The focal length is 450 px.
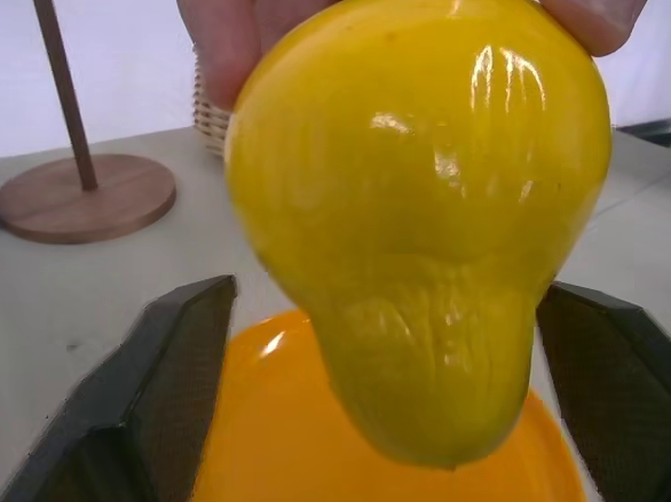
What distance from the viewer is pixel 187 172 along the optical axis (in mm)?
470

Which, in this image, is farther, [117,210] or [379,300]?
[117,210]

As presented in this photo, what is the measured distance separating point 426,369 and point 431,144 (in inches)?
1.34

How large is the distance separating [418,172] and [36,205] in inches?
16.31

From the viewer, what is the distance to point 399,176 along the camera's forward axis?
0.202ft

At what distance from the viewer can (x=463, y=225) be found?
0.06 m

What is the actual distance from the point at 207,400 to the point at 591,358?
69 mm

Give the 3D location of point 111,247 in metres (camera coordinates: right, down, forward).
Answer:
(-0.179, -0.003, 0.361)

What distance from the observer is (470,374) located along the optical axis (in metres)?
0.07

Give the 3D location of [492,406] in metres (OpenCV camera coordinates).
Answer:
(0.025, 0.025, 0.070)

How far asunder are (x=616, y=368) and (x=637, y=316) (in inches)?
0.40

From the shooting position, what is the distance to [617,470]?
70 millimetres

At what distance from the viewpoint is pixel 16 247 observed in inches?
13.77

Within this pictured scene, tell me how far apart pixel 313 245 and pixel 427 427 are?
3.5 centimetres

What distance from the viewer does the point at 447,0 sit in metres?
0.07

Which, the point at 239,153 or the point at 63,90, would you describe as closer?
the point at 239,153

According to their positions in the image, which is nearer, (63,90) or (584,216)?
(584,216)

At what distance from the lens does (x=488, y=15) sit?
6.5 centimetres

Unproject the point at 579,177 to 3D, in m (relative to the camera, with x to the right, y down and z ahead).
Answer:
(0.037, -0.011, 0.067)

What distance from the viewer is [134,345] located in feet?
0.23

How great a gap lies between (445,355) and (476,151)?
0.03 meters
